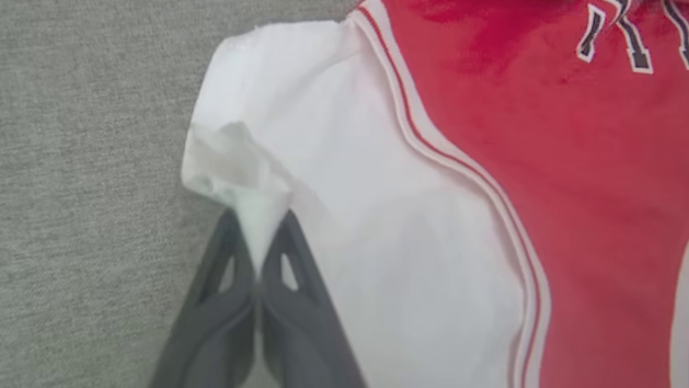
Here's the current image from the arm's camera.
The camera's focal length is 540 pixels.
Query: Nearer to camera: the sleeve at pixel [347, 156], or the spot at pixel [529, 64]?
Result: the sleeve at pixel [347, 156]
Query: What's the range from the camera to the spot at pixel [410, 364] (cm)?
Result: 17.5 cm
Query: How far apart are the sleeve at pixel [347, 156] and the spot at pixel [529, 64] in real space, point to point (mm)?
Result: 93 mm
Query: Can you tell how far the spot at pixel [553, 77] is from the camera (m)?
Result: 0.229 m
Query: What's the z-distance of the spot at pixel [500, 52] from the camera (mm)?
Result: 224 mm
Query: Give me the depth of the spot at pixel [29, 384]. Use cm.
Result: 14.1 cm
